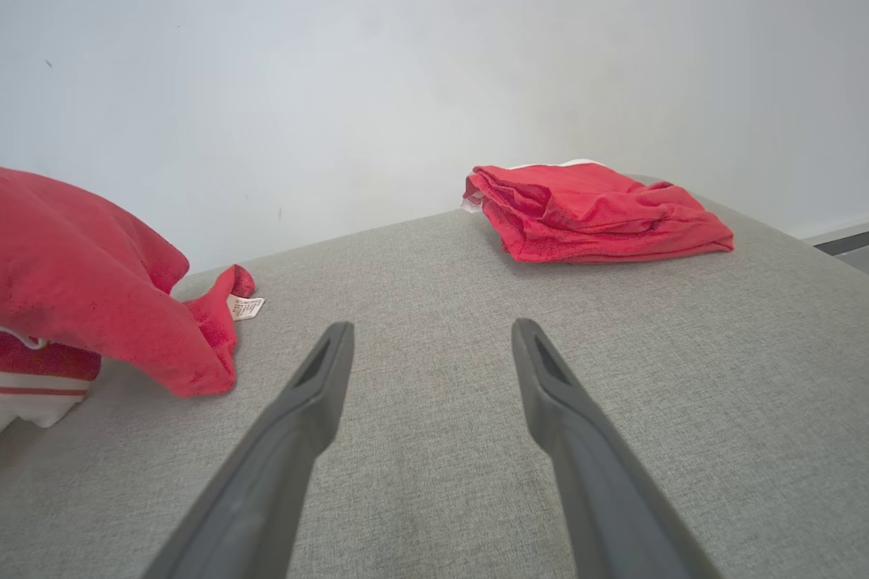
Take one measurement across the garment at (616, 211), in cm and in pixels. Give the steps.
Real size ≈ 16.2 cm
Opposite edges: (483, 211), (707, 211)
Size in pixels = 707 − 483 = 224 px
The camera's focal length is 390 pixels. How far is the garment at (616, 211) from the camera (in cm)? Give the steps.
Depth = focal length × real size / size in pixels = 390 × 16.2 / 224 = 28.2 cm
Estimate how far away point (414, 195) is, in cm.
59.1
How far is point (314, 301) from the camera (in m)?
0.313
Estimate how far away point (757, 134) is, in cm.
62.5
